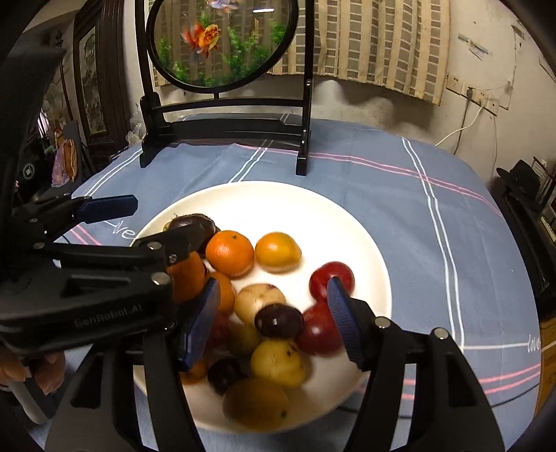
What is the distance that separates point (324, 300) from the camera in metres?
0.15

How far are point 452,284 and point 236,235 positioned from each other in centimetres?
24.2

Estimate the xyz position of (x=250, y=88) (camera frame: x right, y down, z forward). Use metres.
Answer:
(-0.121, -0.677, 0.886)

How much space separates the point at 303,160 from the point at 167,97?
1.21 metres

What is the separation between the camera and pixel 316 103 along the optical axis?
859mm

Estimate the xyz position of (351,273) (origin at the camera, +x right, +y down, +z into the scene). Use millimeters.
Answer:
(61, 38, 162)

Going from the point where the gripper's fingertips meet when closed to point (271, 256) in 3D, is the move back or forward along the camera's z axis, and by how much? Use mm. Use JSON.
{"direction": "forward", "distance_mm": 56}

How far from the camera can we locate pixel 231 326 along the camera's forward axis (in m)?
0.14

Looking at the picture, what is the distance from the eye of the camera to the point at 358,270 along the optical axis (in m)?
0.18

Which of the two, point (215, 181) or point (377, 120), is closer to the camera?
point (215, 181)

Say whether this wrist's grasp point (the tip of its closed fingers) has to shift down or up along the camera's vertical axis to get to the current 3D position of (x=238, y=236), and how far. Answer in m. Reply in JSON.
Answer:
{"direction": "up", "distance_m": 0.028}

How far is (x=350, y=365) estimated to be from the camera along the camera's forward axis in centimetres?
12.4

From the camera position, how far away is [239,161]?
367 mm

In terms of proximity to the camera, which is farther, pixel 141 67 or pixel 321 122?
pixel 321 122

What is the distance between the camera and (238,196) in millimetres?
253

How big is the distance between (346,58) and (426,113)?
1.425ft

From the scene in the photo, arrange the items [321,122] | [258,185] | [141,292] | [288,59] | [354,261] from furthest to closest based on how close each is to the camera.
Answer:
[288,59] → [321,122] → [258,185] → [354,261] → [141,292]

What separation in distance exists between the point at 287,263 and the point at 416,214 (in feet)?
0.66

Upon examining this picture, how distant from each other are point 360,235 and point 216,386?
0.18m

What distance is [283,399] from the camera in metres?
0.09

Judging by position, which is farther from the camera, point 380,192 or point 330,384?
point 380,192

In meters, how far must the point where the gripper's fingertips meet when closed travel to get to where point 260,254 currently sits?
0.06

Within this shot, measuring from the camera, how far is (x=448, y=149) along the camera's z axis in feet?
2.36

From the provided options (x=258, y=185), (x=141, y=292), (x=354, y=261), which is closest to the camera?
(x=141, y=292)

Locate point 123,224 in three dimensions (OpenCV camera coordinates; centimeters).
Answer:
(-20.4, -0.4, 23.6)

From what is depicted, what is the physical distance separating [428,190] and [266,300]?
308 millimetres

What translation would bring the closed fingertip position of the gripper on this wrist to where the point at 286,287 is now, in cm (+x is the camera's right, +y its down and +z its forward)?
(1.0, 1.9, 6.3)
